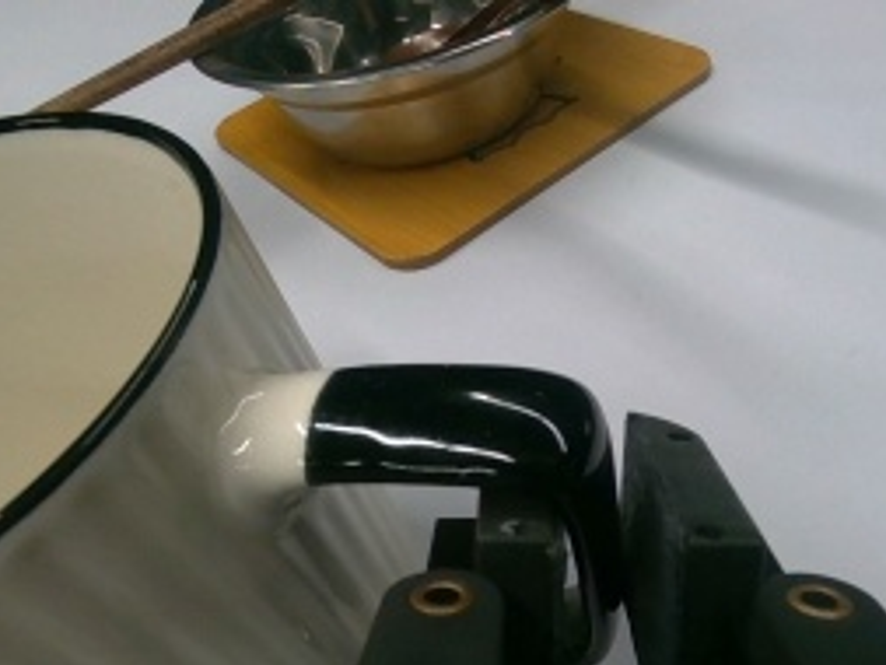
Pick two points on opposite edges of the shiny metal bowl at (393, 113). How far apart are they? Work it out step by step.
True span ≈ 8.8 cm
Opposite edges: (243, 84), (537, 84)
Apparent span = 537 - 243 = 294 px
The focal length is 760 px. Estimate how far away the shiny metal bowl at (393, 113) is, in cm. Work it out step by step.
Depth = focal length * true span / apparent span = 760 * 8.8 / 294 = 22.7 cm
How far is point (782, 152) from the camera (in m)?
0.228
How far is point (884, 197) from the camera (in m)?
0.208
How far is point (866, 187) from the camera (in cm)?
21.2
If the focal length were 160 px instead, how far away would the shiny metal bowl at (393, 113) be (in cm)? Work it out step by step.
Depth = focal length * true span / apparent span = 160 * 8.8 / 294 = 4.8 cm
